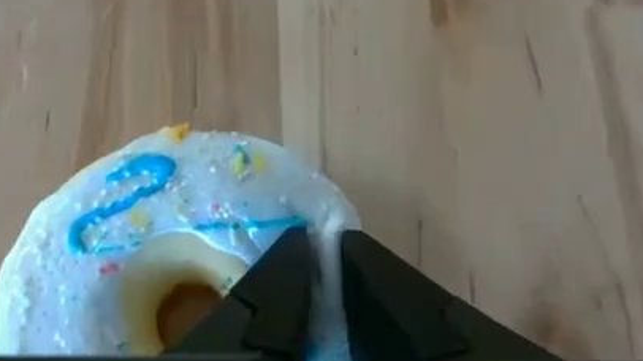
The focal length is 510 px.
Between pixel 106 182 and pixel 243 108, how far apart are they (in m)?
0.05

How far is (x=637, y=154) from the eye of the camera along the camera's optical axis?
0.484 ft

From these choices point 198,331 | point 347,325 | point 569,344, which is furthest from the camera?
point 569,344

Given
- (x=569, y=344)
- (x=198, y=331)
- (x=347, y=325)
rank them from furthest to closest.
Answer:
(x=569, y=344) → (x=347, y=325) → (x=198, y=331)

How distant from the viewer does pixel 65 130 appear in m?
0.14

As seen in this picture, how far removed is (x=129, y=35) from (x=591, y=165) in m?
0.14

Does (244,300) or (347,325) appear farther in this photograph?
(347,325)

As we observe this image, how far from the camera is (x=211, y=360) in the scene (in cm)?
3.7

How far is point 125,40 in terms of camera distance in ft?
0.48

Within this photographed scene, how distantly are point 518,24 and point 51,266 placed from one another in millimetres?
140

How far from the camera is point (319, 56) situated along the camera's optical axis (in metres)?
0.15

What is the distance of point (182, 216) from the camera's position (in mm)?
99

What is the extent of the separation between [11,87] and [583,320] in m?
0.17

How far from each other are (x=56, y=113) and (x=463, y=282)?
12.0cm

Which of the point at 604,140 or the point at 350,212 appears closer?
the point at 350,212

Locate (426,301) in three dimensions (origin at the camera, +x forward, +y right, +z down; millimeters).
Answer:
(75, 15, 17)

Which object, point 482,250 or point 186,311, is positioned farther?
point 482,250

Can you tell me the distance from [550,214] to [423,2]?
0.232 ft

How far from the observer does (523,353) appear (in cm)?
6.3

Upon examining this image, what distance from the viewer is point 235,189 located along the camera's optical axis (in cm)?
10.1

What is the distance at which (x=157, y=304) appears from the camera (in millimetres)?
103

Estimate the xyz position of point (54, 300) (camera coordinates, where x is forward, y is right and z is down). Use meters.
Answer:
(0.095, -0.051, 0.023)

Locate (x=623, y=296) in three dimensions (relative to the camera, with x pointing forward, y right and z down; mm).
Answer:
(138, 78, 30)
